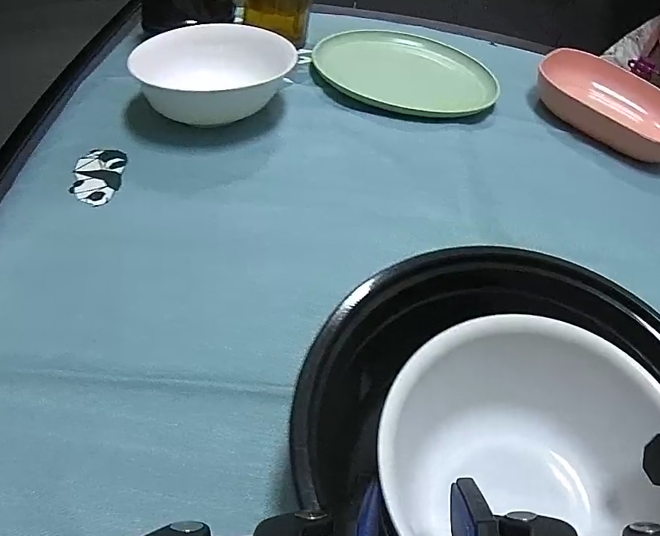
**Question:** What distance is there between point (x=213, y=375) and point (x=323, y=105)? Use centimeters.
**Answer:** The distance is about 22.5 cm.

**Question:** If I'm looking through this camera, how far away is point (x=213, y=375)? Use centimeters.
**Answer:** Depth: 22.4 cm.

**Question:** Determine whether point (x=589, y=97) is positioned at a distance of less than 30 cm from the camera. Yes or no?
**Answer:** No.

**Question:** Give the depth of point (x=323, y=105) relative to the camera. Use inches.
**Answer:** Roughly 15.1 in.

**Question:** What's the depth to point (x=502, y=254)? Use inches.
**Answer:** Approximately 8.5 in.

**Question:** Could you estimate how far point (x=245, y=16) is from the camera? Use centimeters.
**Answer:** Depth: 43.1 cm.

